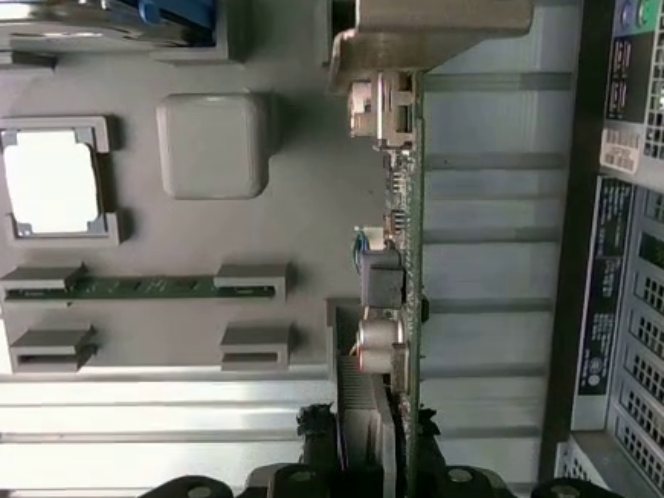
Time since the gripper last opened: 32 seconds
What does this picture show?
It shows a robot gripper holding a circuit board beside a grey parts holder and a computer case.
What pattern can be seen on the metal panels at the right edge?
They have groups of small holes forming a grille pattern.
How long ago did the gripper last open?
The gripper last opened 32 seconds ago.
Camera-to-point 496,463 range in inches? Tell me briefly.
About 14.0 inches from the camera.
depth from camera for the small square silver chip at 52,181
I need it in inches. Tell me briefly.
Estimated at 11.6 inches.
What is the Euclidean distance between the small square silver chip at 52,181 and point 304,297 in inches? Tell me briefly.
Around 5.5 inches, point to point.
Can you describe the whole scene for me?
A gripper at the bottom holds a green circuit board edge-on over a work area. To the left is a grey holder with a bright square chip and a thin green stick set in its slots. A metal case with vents and labels stands at the right, and pale ribbed surfaces show in the background.
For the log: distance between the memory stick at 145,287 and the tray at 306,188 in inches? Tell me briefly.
~3.8 inches
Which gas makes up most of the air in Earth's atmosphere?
Nitrogen makes up most of the air in Earth's atmosphere.
